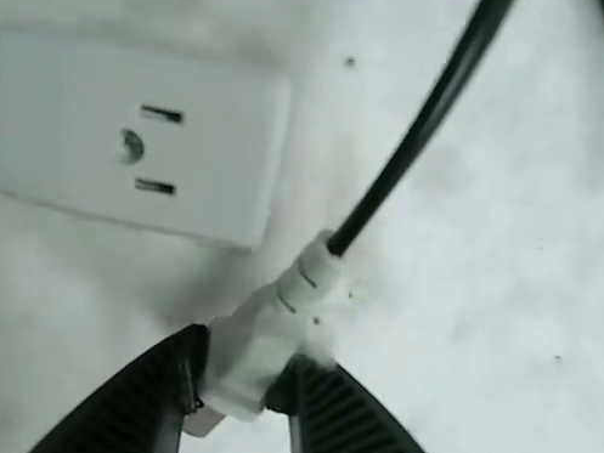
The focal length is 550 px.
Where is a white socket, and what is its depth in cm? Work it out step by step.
Pixel: (130, 143)
Edge pixels: (92, 214), (126, 46)
Size in the image = sqrt((126 - 92)^2 + (214 - 46)^2) = 171 px
Physical size: about 2.8 cm
Depth = focal length * physical size / size in the image = 550 * 2.8 / 171 = 9.0 cm
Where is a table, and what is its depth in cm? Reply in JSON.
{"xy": [496, 385], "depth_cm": 13.1}
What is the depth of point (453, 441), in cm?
14.0
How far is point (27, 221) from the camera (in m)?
0.115
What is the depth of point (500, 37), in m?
0.096
